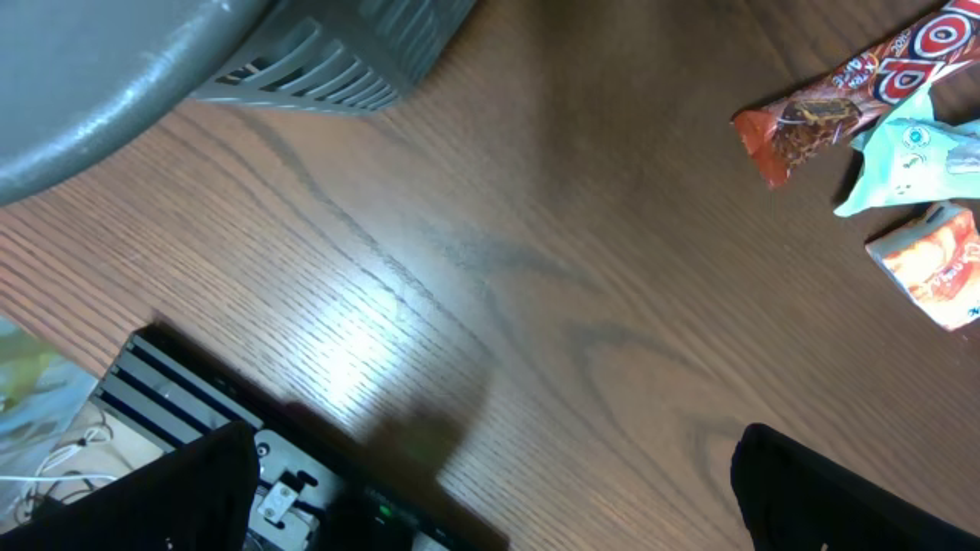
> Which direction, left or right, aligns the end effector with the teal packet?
right
